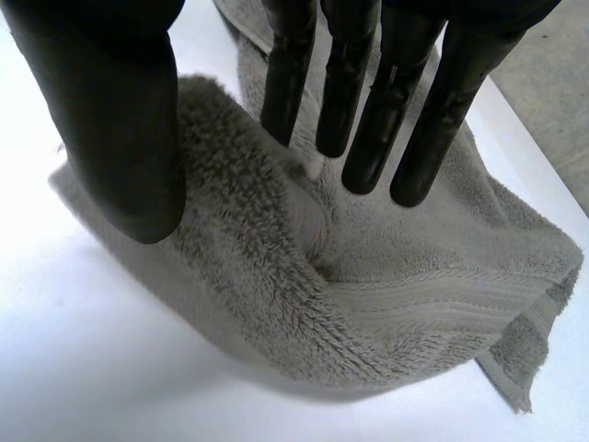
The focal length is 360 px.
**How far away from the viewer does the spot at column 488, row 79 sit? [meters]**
Depth: 0.675 m.

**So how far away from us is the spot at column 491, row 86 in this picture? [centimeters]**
The camera is 66.0 cm from the spot at column 491, row 86.

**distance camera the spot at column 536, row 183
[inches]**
The depth is 19.8 in.

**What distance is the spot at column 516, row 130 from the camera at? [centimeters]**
Roughly 58.9 cm from the viewpoint.

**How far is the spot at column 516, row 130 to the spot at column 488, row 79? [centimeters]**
Straight line: 14.4 cm.

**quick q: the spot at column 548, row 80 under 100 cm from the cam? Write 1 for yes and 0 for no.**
1

